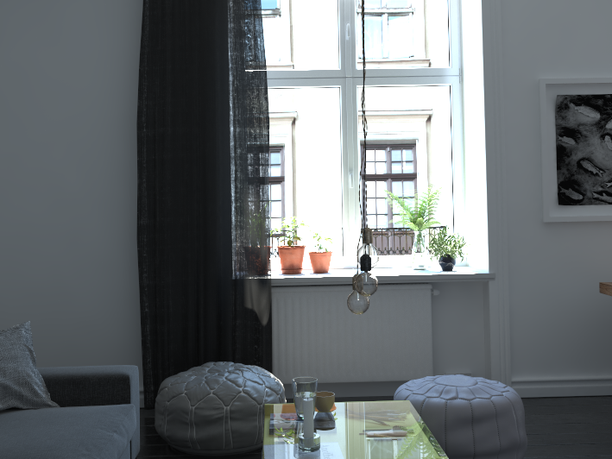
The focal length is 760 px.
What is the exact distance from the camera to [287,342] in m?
4.73

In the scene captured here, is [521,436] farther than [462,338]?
No

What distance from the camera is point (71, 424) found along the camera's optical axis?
2.96m

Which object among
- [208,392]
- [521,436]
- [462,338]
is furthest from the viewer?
[462,338]

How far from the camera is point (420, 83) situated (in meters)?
5.16

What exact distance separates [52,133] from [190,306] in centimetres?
136

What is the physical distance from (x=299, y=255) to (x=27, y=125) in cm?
187

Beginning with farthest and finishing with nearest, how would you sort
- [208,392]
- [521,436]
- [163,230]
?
[163,230]
[208,392]
[521,436]

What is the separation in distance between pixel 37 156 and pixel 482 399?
9.67 feet

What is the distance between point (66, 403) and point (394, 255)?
2.52m

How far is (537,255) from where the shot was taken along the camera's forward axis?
4.76 m

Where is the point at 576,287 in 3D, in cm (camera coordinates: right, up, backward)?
(167, -36, -477)

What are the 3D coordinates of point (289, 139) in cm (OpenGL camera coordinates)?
(-11, 62, -515)

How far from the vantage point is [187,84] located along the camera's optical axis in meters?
4.48

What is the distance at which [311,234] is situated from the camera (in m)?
5.18

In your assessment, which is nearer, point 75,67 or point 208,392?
point 208,392

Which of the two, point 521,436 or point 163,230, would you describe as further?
point 163,230

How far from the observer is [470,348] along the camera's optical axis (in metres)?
4.87

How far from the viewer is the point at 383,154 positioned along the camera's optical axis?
17.0ft

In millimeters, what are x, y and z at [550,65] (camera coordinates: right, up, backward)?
(1524, 1027, -4713)

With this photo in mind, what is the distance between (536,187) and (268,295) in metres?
1.79

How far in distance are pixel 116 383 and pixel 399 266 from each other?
2.37 m

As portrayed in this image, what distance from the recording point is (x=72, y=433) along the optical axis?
9.37ft
